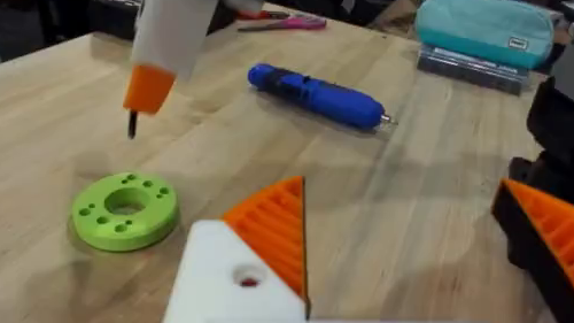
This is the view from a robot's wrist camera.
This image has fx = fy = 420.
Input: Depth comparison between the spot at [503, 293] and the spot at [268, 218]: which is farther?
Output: the spot at [503, 293]
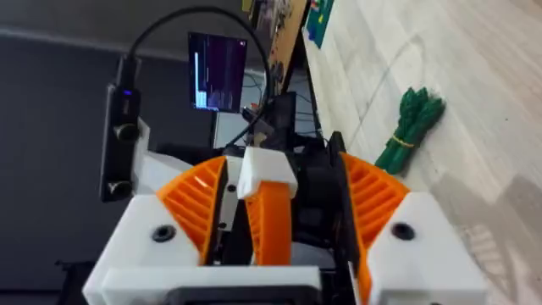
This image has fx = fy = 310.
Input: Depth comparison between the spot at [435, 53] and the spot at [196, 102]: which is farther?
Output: the spot at [196, 102]
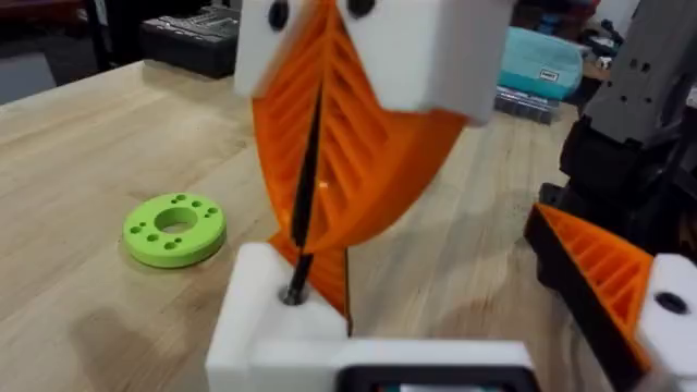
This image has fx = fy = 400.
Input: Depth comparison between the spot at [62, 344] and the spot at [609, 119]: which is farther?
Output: the spot at [609, 119]
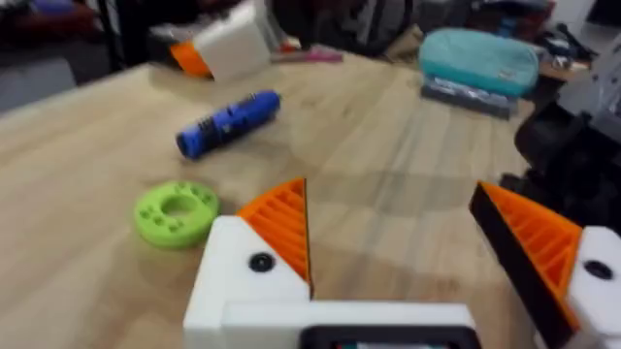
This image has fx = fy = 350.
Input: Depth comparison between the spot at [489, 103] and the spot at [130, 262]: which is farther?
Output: the spot at [489, 103]
